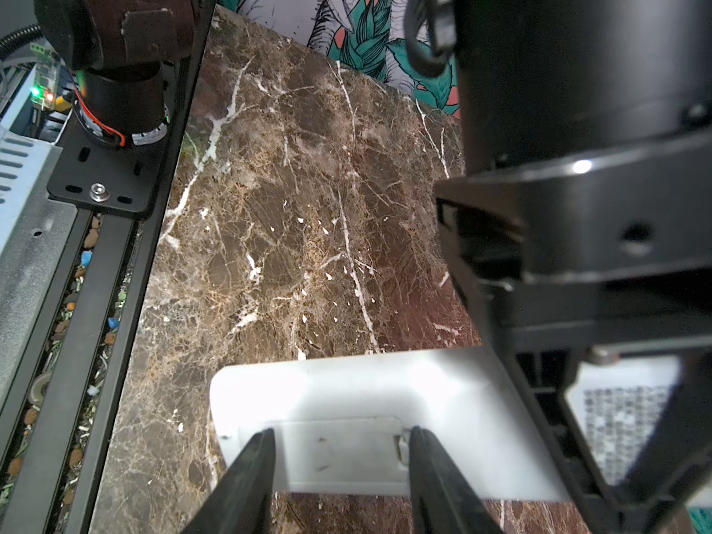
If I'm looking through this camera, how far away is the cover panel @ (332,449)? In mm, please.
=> 100
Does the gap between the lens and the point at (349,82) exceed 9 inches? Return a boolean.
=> true
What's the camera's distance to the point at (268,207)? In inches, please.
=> 12.8
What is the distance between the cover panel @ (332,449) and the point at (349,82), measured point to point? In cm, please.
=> 53.0
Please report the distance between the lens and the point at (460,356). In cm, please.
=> 9.7
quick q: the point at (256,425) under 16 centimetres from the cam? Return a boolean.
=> true
